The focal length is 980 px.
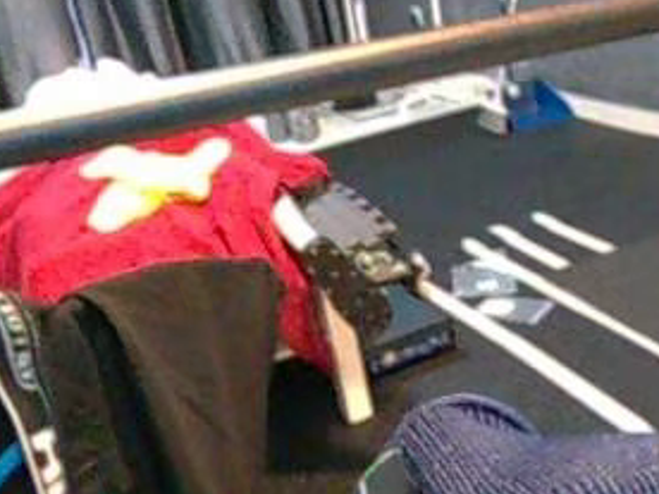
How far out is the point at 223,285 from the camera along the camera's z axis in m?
0.421

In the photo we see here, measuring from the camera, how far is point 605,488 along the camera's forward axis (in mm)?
82

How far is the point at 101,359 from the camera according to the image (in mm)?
352

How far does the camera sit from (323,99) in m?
0.363

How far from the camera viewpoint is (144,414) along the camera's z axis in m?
0.356

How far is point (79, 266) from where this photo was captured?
147.1 cm

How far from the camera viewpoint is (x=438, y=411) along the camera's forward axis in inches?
4.16

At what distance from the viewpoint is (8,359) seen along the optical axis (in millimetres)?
314

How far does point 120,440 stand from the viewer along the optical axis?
1.151 ft
